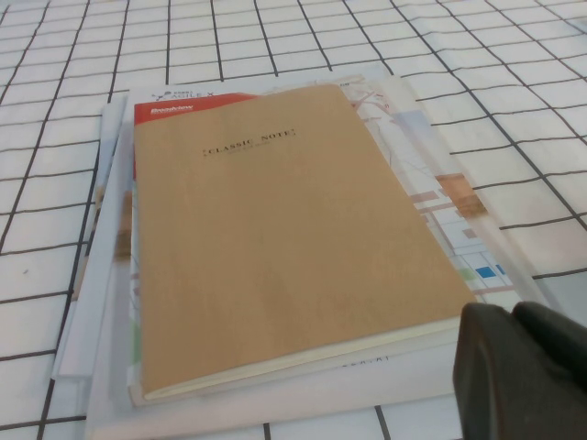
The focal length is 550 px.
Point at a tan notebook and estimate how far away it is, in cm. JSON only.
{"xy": [290, 256], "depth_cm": 26.3}
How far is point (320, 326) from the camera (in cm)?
23.0
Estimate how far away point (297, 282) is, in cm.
25.0
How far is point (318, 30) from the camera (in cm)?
55.6
